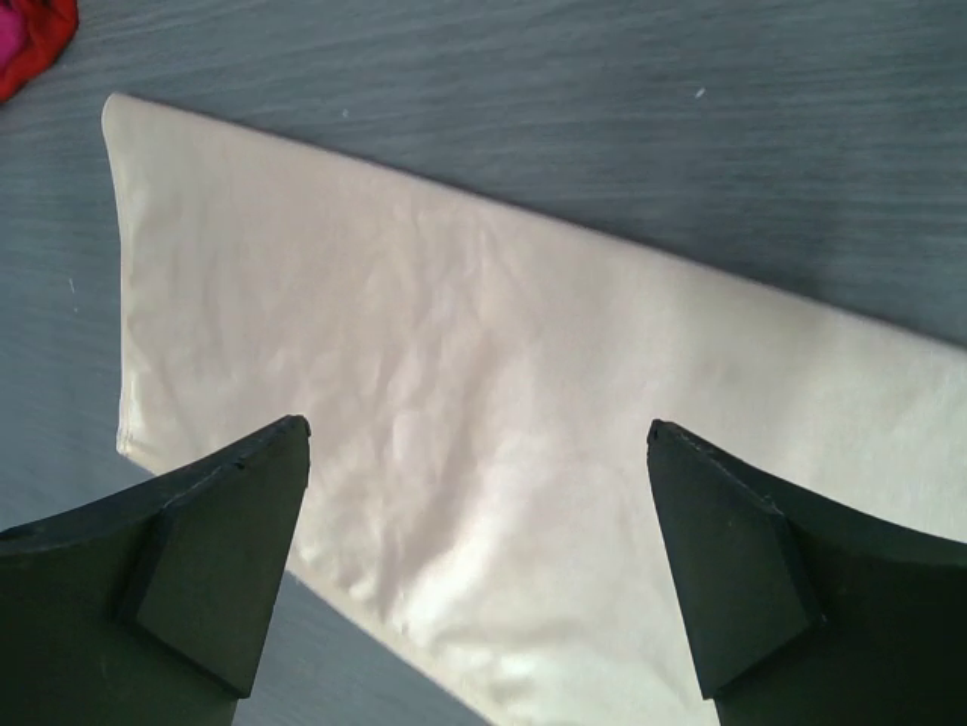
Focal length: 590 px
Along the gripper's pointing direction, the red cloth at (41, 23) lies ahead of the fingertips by 299 millimeters.
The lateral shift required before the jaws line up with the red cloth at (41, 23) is 265 millimeters left.
